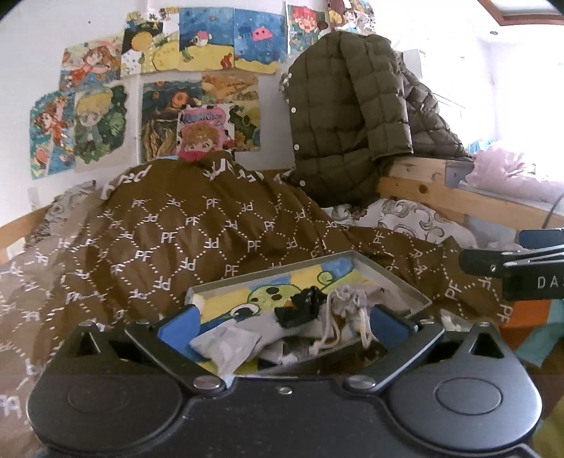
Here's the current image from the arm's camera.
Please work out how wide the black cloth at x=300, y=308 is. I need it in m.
0.075 meters
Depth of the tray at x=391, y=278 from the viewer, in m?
0.437 meters
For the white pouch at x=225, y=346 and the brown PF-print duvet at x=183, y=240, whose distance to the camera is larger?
the brown PF-print duvet
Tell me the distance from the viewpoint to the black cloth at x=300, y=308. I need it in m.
0.331 meters
